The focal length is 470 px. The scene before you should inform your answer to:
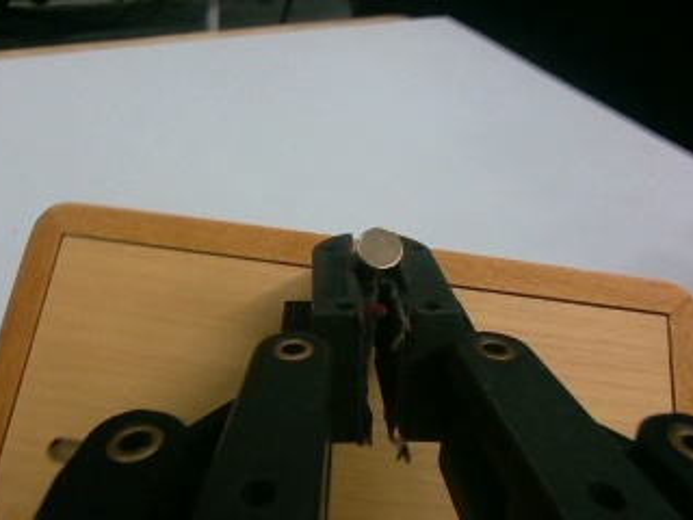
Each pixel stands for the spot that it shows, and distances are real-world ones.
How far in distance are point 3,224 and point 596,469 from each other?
0.789ft

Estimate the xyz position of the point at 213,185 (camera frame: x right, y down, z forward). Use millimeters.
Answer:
(-72, -40, 250)

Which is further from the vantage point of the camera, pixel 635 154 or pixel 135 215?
pixel 635 154

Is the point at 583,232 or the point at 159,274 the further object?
the point at 583,232

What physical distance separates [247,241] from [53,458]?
6.2cm

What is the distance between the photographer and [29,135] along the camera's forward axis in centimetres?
24.9

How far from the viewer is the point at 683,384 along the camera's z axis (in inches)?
4.25

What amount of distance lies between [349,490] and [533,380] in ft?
0.167

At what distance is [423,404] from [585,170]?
314 mm

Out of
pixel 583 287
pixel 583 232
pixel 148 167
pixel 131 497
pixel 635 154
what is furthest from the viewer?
pixel 635 154

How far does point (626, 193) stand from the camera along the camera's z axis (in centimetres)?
32.7

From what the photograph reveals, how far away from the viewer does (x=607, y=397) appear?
4.16 inches

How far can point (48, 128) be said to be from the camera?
25.6 cm

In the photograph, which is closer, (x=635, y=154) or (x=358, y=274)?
(x=358, y=274)

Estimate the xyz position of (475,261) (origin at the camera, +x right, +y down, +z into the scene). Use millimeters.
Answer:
(31, 0, 117)

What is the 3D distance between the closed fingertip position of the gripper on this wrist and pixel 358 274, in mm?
19

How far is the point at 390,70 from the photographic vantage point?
394 mm

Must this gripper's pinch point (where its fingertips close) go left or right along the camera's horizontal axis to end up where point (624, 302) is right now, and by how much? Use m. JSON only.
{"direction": "right", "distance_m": 0.063}

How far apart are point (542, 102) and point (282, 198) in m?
0.272

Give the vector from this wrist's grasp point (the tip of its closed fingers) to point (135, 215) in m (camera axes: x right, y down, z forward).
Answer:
(-0.056, -0.019, 0.000)

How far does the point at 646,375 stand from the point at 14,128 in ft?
1.002

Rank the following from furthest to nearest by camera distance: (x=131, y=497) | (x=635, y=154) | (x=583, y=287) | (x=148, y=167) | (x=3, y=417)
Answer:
(x=635, y=154), (x=148, y=167), (x=583, y=287), (x=3, y=417), (x=131, y=497)

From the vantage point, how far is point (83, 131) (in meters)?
0.260

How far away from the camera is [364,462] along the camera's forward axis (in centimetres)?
9.9

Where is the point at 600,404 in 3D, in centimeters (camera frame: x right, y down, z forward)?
(5.5, 3.2, 10.5)

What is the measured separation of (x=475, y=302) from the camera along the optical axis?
113 mm

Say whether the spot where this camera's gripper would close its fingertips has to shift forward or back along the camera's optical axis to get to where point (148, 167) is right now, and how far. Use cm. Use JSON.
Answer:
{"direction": "forward", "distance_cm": 13.6}
